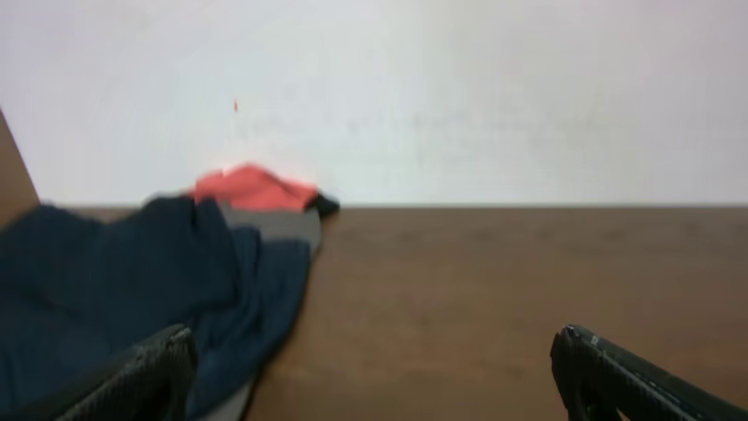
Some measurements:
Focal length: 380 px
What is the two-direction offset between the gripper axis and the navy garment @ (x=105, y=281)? left 269 mm; down 154 mm
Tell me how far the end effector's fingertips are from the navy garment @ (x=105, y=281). 387 mm
